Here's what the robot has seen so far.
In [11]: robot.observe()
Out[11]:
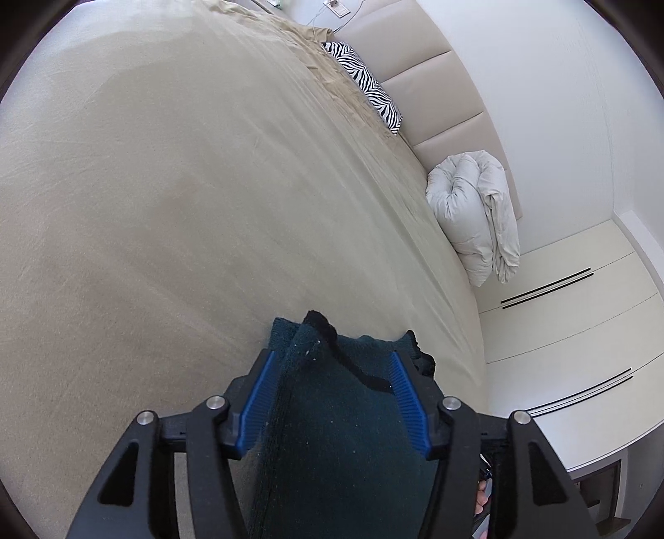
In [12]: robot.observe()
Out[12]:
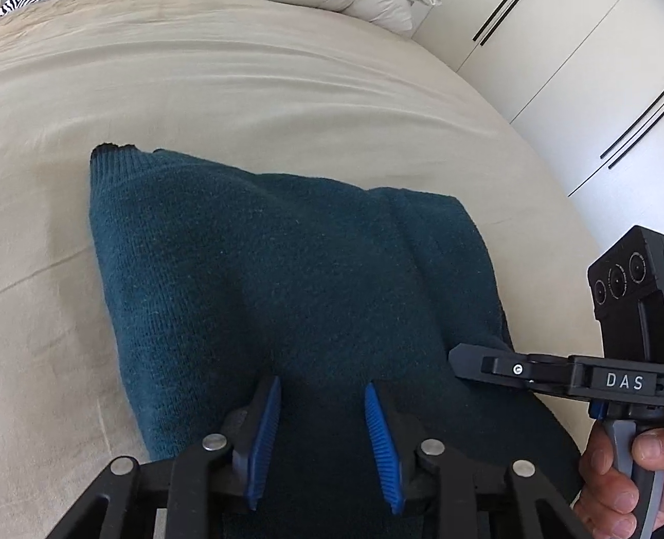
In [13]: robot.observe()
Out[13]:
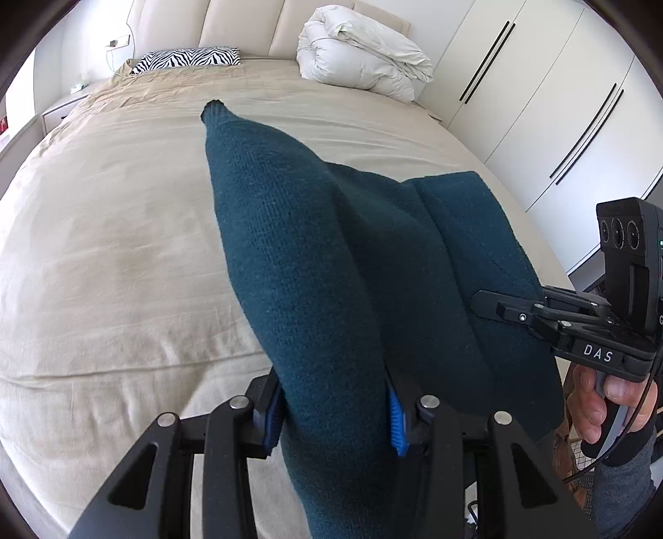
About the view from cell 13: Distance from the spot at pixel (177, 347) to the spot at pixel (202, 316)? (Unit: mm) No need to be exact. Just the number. 41
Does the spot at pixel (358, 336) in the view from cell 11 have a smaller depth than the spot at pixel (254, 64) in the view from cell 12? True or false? true
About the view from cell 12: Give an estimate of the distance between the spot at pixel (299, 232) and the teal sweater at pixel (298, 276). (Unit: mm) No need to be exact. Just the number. 23
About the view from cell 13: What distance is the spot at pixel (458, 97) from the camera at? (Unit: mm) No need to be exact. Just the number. 1547
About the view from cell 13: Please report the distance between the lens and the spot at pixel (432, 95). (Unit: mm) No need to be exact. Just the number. 1769
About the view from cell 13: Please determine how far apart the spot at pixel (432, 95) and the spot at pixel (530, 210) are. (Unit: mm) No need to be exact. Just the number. 1435
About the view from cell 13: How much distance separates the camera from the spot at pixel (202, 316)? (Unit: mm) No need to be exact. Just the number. 228
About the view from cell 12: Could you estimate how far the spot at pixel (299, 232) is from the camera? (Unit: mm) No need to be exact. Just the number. 140
